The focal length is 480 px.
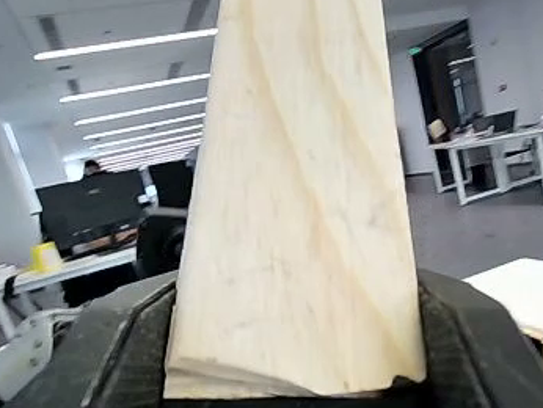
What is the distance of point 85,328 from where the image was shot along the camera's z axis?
2.60 inches

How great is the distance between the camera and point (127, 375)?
6.1 centimetres

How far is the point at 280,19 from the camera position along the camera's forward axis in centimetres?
9.5

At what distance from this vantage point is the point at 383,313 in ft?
0.234

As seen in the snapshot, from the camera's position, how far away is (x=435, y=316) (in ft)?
0.219

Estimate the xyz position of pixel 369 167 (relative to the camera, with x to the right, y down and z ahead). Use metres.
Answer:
(0.017, -0.006, 0.083)

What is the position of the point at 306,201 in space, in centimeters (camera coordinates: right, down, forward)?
(0.6, 0.0, 8.1)

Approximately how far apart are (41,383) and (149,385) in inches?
0.56

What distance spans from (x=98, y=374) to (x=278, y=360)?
0.083 feet

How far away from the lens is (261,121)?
8.8 cm

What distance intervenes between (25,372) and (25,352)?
1.3cm

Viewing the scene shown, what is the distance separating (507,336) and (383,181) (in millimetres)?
33

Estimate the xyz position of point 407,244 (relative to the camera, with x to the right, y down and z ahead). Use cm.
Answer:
(2.2, 0.7, 7.7)

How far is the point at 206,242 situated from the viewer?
7.9 cm

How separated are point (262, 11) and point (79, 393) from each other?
75 millimetres

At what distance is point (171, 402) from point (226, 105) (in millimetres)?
52

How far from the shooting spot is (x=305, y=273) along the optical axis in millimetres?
75

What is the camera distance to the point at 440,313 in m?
0.065
